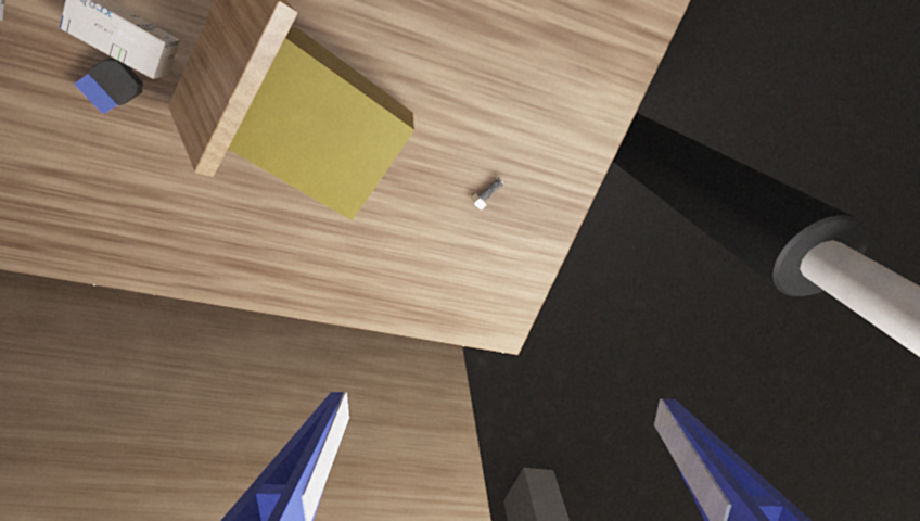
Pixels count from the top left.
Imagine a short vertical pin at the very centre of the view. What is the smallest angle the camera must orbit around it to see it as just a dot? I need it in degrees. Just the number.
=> 31
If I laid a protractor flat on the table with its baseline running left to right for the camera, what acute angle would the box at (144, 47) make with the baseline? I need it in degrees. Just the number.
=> 34
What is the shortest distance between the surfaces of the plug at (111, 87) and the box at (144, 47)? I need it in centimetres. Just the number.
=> 0.6
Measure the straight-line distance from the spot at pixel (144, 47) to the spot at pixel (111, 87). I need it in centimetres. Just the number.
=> 4.4
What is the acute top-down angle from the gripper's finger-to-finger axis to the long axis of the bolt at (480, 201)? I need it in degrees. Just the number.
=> 45
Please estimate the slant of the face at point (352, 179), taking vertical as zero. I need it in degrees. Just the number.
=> 90
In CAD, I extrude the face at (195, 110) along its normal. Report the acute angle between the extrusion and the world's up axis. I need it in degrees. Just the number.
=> 55
